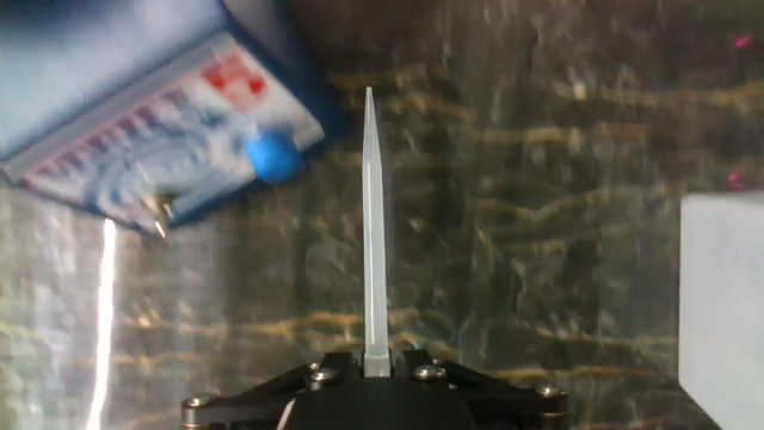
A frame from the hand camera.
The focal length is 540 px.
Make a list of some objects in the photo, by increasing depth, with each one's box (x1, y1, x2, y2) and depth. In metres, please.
blue and white box: [0, 0, 349, 233], 0.188 m
white box: [678, 192, 764, 430], 0.276 m

